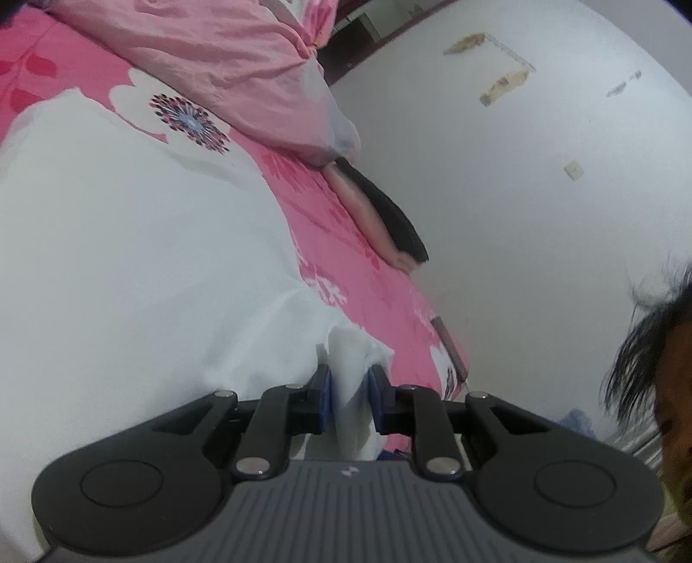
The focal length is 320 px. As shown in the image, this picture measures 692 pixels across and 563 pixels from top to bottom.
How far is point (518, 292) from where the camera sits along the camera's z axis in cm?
135.7

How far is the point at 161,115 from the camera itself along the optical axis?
0.957 ft

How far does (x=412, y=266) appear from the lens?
2.587 feet

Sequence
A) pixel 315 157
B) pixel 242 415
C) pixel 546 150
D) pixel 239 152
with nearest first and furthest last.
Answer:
1. pixel 242 415
2. pixel 239 152
3. pixel 315 157
4. pixel 546 150

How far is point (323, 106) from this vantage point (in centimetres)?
61.3

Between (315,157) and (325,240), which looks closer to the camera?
(325,240)

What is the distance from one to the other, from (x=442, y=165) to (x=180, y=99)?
1441mm

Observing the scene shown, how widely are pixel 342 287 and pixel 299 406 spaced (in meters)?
0.31

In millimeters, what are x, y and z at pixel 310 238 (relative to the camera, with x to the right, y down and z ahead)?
(-50, -78, 420)

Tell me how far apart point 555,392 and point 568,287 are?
49.0 cm

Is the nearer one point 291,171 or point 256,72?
point 256,72

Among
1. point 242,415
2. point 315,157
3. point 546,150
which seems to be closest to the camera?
point 242,415

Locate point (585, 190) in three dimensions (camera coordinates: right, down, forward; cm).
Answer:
(116.8, -52.6, 121.1)

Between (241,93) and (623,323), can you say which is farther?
(623,323)

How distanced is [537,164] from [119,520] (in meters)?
1.77

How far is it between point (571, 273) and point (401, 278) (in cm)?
106.7

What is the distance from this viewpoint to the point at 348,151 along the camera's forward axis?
2.519ft

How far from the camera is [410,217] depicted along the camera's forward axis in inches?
62.78

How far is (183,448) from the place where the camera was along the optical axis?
0.06 m

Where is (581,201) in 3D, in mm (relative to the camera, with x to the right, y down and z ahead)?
(1138, -469, 1219)

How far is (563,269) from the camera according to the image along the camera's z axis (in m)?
1.26

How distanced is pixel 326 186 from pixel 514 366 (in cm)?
118.9

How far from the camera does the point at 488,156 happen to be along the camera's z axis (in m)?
1.43
